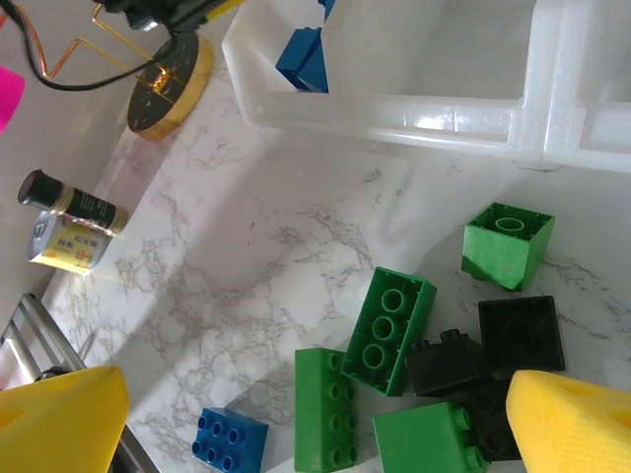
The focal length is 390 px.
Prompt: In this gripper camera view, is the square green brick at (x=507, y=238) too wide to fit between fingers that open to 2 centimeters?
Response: Yes

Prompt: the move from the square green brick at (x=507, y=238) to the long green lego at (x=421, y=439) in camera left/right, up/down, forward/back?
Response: Left 4.1 centimeters, down 9.0 centimeters, back 0.6 centimeters

